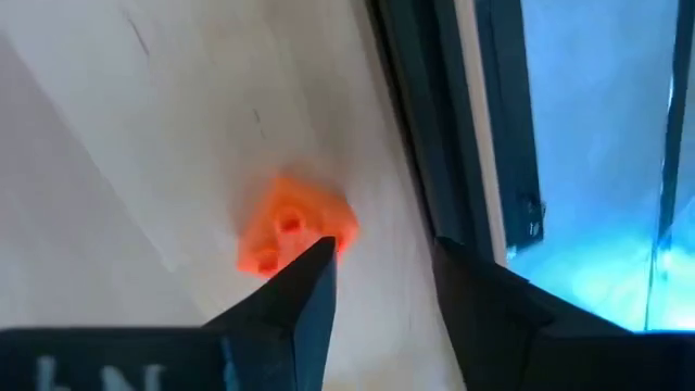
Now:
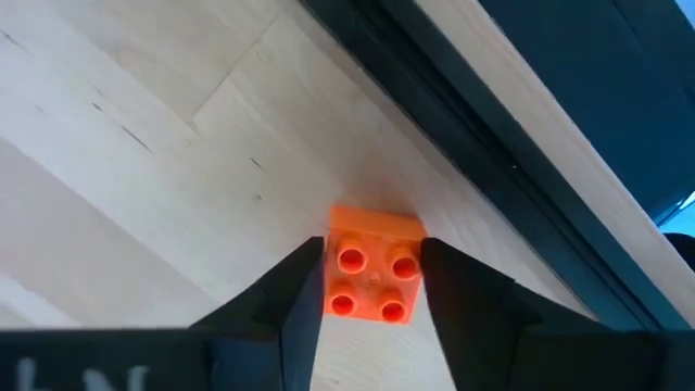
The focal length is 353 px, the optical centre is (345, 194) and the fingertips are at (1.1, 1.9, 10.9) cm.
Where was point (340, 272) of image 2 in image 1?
[275, 232]
